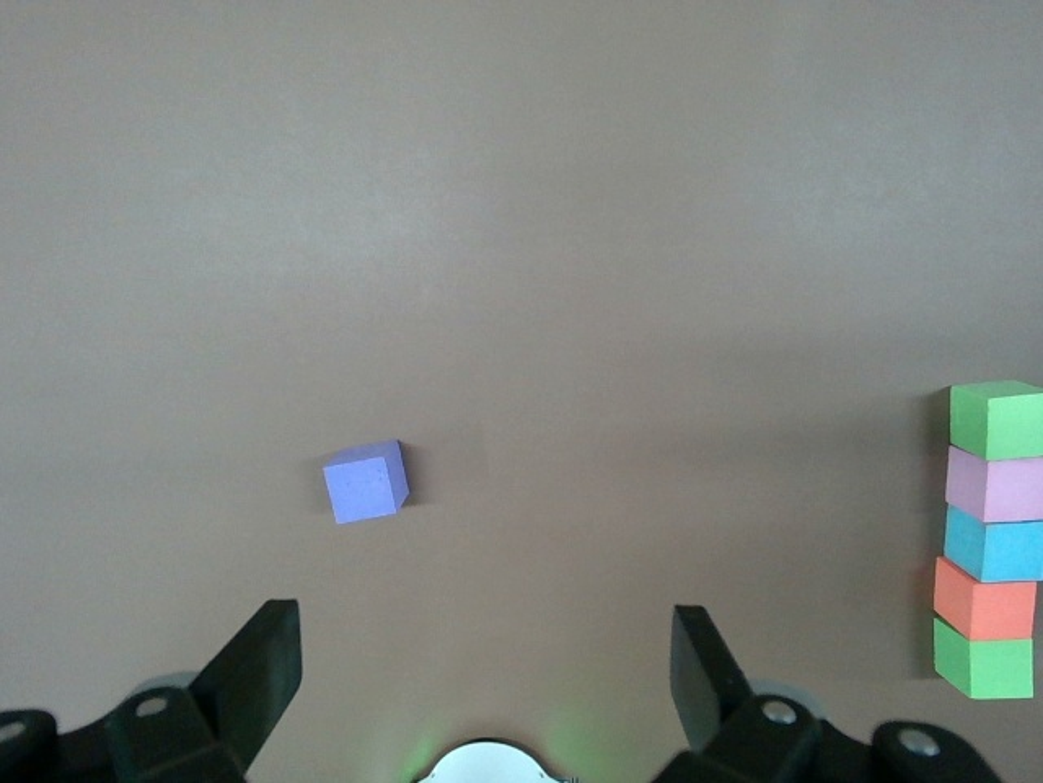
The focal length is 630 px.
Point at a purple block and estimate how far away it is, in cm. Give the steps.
Location: (364, 483)
Endpoints: (328, 491), (406, 474)
Size in the image = √((406 - 328)² + (491 - 474)²) = 80 px
True size ≈ 7.8 cm
Distance from the camera = focal length × true size / size in the image = 630 × 7.8 / 80 = 61.4 cm
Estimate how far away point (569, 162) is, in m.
0.599
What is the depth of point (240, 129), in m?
0.600
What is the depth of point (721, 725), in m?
0.113
